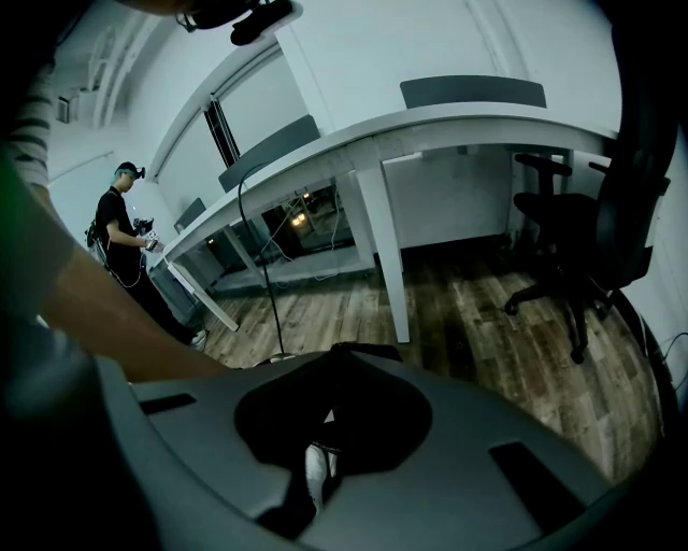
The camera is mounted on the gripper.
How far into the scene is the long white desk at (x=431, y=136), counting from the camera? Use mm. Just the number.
218

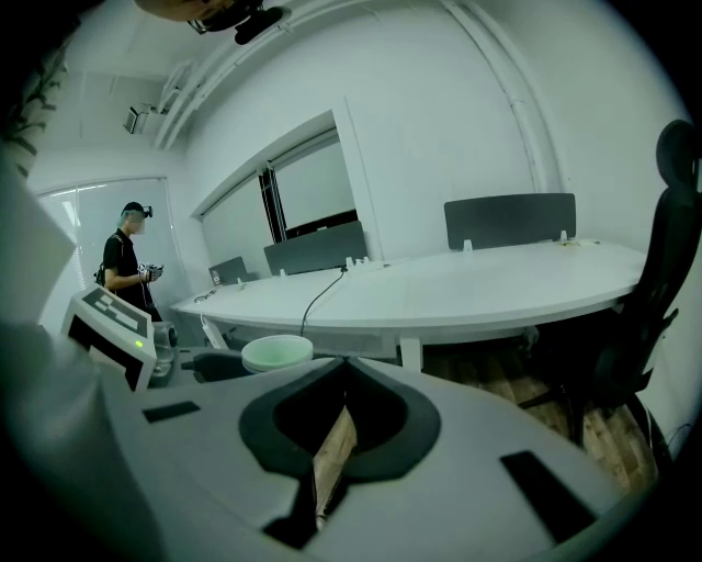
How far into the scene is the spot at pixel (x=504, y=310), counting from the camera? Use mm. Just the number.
257

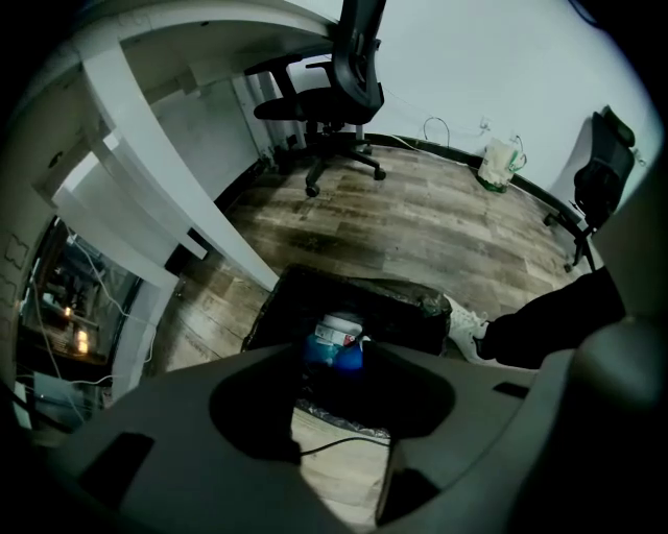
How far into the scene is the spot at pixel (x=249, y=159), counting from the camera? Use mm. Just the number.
876

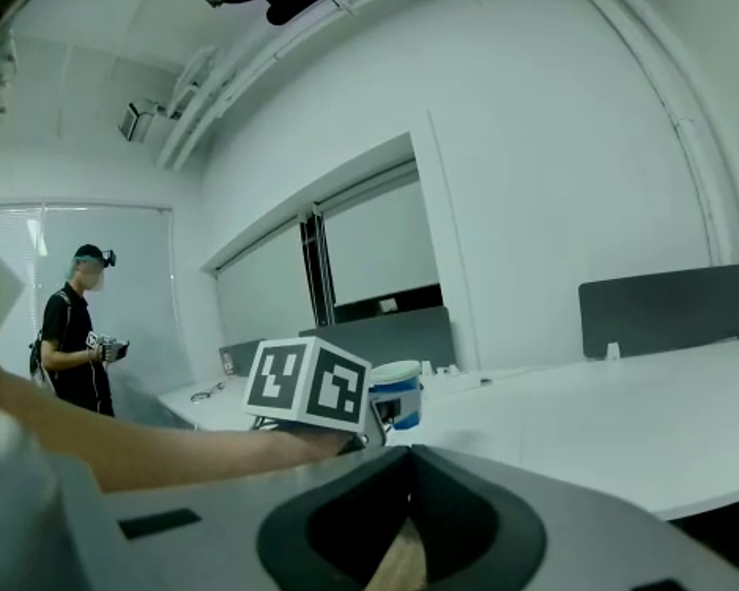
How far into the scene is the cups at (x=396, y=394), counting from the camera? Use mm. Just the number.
257

